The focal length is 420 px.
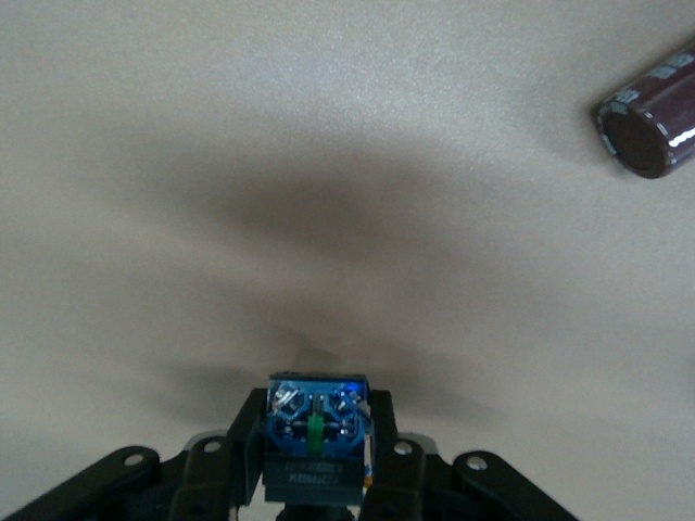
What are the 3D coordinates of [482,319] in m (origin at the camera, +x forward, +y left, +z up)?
(0.165, -0.052, -0.023)

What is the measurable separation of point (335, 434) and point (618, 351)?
11.8 centimetres

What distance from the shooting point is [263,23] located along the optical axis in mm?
138

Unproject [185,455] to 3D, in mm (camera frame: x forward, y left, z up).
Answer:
(122, 48, -56)

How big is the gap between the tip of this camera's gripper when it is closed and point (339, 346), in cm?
2.7

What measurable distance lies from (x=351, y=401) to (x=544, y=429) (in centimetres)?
9.2

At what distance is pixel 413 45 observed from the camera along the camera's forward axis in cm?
13.8

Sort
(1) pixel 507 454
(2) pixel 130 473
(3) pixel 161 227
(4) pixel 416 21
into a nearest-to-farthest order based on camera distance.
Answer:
(2) pixel 130 473 < (4) pixel 416 21 < (3) pixel 161 227 < (1) pixel 507 454

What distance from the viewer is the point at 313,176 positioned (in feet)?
0.50

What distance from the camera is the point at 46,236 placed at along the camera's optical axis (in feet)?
0.53

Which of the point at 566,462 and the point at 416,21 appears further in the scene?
the point at 566,462

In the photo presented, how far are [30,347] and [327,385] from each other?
5.11 inches

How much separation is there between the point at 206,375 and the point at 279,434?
0.05 m

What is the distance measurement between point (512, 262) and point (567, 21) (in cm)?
8.2

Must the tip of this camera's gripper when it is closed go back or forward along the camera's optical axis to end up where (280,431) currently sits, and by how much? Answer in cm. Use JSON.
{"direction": "back", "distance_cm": 2.0}

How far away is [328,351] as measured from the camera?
0.560ft

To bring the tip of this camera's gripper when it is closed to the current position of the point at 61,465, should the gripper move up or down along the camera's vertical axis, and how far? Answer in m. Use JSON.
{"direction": "down", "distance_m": 0.034}

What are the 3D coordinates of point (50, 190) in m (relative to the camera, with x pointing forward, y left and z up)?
(0.156, 0.112, 0.027)

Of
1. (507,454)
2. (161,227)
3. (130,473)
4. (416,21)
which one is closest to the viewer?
(130,473)

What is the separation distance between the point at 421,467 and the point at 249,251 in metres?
0.10

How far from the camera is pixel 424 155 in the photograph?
0.486ft

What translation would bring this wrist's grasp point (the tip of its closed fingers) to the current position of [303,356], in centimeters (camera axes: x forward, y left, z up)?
(0.8, 0.8, 2.1)

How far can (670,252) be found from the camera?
0.15 metres

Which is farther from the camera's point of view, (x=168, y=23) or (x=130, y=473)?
(x=168, y=23)

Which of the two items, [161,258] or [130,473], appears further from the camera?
[161,258]

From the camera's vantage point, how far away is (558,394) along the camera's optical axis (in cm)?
17.3

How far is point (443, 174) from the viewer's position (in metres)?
0.15
